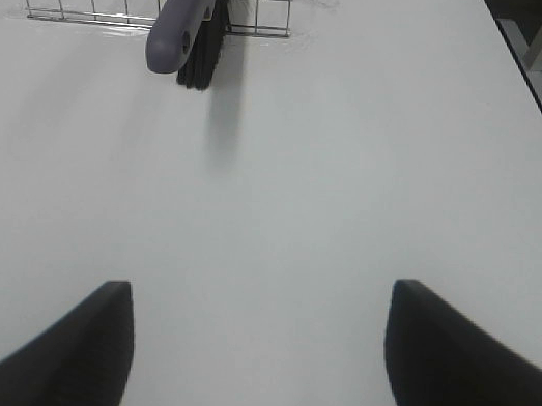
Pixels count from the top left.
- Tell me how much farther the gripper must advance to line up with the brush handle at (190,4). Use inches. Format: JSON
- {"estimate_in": 12.6}
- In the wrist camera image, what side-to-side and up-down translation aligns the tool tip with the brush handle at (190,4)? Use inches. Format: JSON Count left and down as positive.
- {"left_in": 1.9, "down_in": -2.3}
